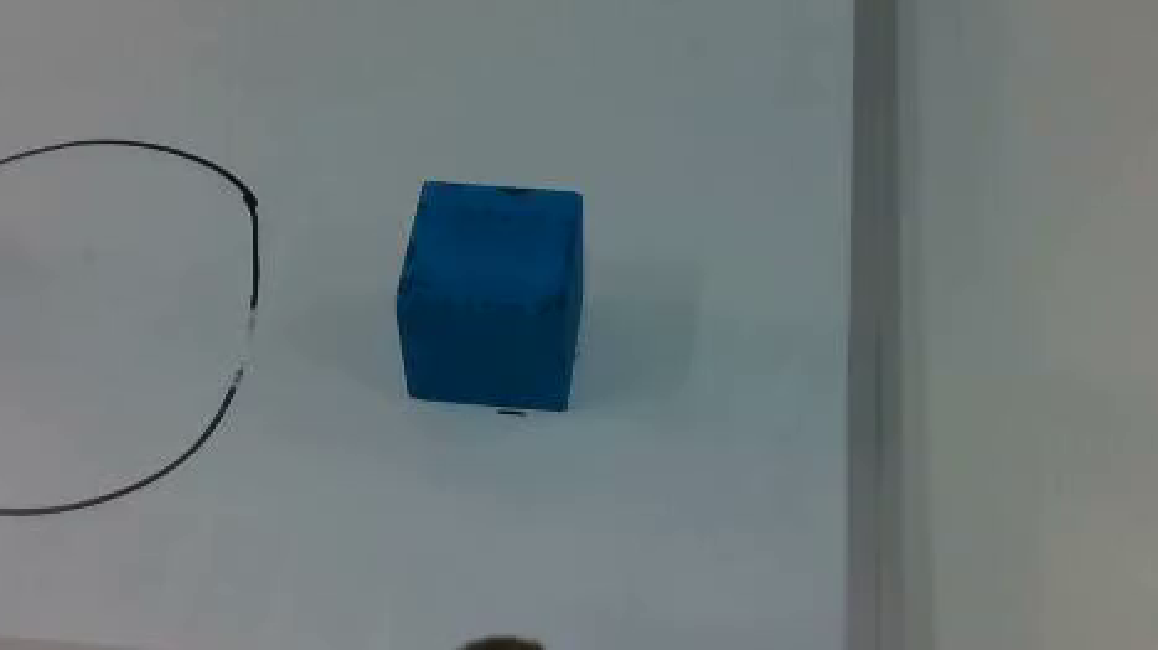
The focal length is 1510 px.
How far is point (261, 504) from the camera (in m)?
0.445
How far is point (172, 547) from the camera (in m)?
0.436
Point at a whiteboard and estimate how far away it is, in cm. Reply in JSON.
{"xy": [137, 110], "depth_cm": 55.6}
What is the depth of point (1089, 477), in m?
0.456
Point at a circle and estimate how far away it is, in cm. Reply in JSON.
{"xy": [38, 333], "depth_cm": 48.8}
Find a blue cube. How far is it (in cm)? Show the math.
Pixel: (492, 276)
Edge pixels: (480, 404), (499, 186)
Size in the image = sqrt((499 - 480)**2 + (404 - 186)**2) = 219 px
Physical size ~ 6.6 cm
Depth = focal length * physical size / size in the image = 1510 * 6.6 / 219 = 45.5 cm
